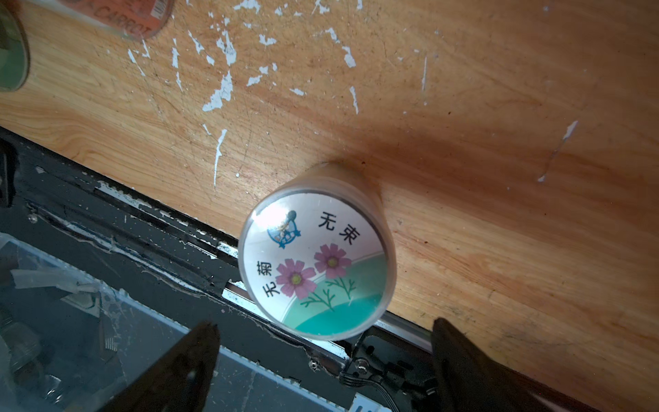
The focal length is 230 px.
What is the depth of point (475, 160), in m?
0.172
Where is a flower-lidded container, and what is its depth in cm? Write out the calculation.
Position in the image: (317, 263)
Endpoints: (279, 187), (363, 330)
Size in pixels = √((363 − 279)² + (330 − 187)²) = 166 px
Actual size ≈ 8.2 cm
Distance = focal length × actual size ÷ size in pixels = 230 × 8.2 ÷ 166 = 11.4 cm
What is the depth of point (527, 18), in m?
0.148
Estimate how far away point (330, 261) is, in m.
0.116
